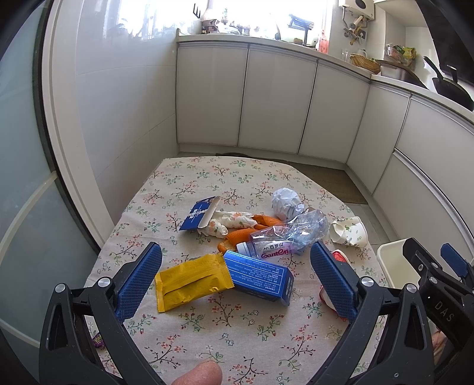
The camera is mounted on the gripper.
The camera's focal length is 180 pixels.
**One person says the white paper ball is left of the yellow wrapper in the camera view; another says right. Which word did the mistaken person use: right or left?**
Left.

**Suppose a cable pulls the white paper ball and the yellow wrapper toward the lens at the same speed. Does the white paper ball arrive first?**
No.

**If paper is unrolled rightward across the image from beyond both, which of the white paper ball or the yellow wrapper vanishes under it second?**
The white paper ball.

